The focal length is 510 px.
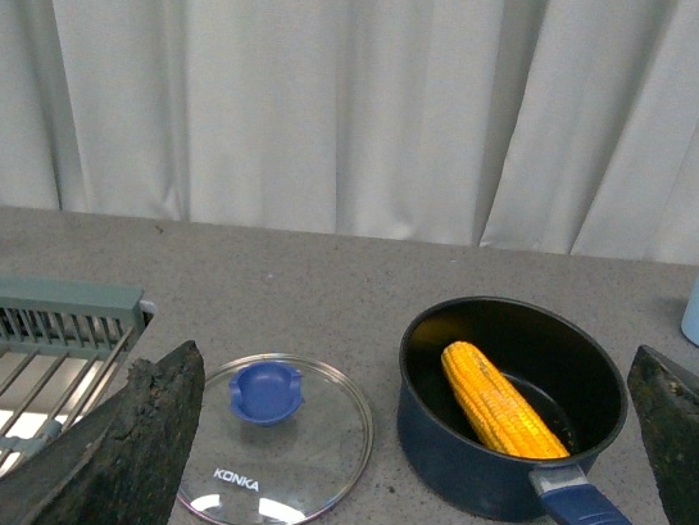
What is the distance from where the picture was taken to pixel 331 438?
1.400 ft

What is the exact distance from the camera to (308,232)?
0.713 meters

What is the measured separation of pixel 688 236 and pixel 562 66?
12.32 inches

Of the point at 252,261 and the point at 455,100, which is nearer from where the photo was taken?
the point at 455,100

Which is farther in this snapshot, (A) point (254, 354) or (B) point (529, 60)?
(B) point (529, 60)

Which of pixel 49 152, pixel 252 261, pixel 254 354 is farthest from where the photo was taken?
pixel 49 152

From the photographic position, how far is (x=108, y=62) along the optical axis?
0.605 metres

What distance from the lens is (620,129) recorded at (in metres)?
0.596

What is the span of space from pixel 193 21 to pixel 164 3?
1.61 inches

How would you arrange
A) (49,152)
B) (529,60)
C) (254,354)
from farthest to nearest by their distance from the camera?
(49,152) → (529,60) → (254,354)

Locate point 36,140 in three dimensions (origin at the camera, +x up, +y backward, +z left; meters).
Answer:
(0.161, -0.685, 0.414)

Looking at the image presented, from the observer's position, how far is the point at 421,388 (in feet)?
1.495

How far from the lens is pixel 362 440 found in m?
0.426

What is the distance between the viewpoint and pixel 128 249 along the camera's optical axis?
66.2 centimetres

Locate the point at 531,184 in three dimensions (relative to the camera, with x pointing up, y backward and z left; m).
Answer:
(0.098, -0.637, -0.229)

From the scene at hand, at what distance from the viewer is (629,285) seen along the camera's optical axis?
643 millimetres

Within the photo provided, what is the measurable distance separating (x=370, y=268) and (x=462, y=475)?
1.082 feet

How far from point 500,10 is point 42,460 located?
1.919ft

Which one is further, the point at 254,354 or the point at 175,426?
the point at 254,354

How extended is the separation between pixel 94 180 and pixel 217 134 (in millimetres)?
190

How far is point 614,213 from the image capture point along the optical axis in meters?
0.651

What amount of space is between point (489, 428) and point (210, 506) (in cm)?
21.3

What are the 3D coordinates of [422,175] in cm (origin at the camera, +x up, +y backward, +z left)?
(11.0, -64.9, -9.3)
